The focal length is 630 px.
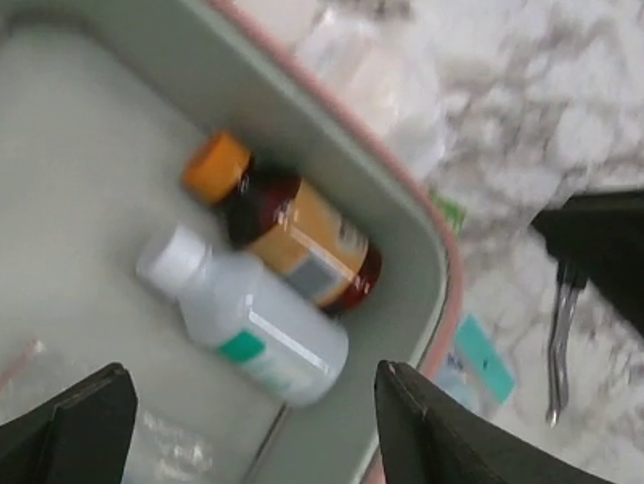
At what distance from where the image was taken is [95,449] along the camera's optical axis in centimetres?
11.0

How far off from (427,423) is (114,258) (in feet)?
0.685

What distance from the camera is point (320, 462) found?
0.280 m

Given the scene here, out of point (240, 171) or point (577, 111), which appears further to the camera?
point (577, 111)

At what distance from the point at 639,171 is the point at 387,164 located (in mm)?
341

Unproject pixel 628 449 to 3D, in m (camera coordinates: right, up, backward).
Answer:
(0.249, -0.168, -0.511)

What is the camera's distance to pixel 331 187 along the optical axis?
0.294 meters

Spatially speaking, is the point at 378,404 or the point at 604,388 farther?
the point at 604,388

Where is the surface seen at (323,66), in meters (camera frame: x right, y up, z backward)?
(0.000, 0.095, -0.353)

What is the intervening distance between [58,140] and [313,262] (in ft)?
0.403

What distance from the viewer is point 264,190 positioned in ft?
0.916

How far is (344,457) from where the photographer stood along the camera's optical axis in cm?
27.1

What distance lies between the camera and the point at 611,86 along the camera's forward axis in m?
0.500

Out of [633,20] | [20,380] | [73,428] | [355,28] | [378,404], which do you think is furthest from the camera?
[633,20]

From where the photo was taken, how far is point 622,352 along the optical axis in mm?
506

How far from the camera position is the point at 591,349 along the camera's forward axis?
0.484m

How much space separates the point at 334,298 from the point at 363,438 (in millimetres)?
66

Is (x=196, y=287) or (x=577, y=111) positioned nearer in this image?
(x=196, y=287)

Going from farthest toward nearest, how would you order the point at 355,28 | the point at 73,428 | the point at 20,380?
the point at 355,28
the point at 20,380
the point at 73,428

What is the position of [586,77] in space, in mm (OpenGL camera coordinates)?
(193, 119, -483)

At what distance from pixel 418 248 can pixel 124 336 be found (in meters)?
0.141

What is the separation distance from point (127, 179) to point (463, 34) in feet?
0.793

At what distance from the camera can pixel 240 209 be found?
0.280 m
